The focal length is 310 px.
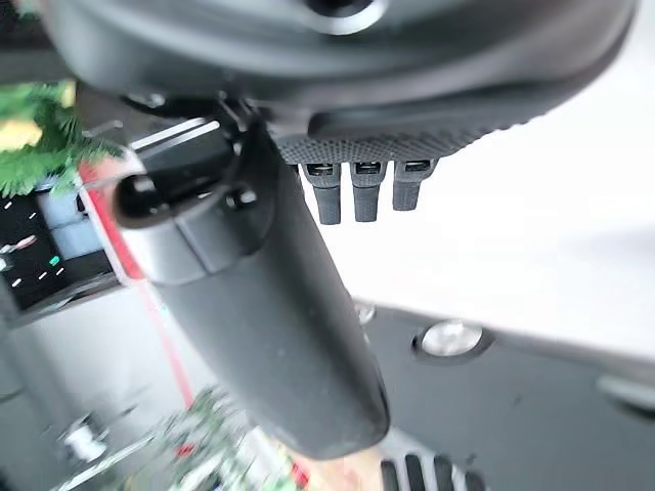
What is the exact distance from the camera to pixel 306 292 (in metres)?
0.070

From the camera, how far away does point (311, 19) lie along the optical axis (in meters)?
0.041

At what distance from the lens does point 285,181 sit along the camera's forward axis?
0.213 feet

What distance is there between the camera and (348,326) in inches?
3.28

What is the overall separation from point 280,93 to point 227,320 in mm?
45

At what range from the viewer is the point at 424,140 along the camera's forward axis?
71 millimetres

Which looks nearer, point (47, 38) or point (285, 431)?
point (285, 431)

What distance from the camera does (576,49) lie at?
45mm

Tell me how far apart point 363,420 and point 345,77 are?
9.0 cm

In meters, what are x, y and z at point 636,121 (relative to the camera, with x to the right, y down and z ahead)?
(0.478, -0.206, 0.460)

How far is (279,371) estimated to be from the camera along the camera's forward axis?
0.240 ft

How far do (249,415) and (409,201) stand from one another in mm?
140

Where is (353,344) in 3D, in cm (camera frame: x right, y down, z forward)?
(0.8, 2.5, 8.5)

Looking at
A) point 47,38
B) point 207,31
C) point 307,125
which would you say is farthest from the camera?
point 47,38

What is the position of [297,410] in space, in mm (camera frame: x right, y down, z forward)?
(-7, 41, 81)

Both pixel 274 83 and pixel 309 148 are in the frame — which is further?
pixel 309 148

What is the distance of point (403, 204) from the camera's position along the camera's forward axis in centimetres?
18.3

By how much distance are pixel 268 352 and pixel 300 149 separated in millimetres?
53

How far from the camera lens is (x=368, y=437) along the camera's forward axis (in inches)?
3.77

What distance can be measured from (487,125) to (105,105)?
0.069 m

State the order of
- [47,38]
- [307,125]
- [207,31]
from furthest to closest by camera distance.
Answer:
[47,38], [307,125], [207,31]

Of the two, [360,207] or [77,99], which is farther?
[360,207]

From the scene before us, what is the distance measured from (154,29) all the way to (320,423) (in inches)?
3.63
